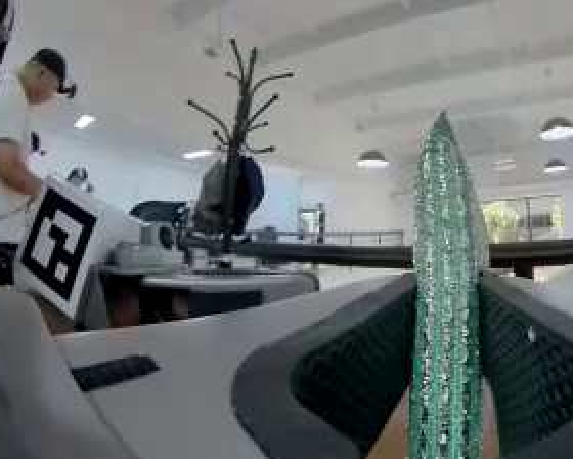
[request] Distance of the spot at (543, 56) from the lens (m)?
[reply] 2.97 metres
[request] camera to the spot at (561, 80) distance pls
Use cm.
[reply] 340 centimetres
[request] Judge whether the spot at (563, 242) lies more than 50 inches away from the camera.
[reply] no
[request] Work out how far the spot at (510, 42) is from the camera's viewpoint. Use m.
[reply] 3.06 metres
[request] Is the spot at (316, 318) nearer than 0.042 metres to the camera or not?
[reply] no
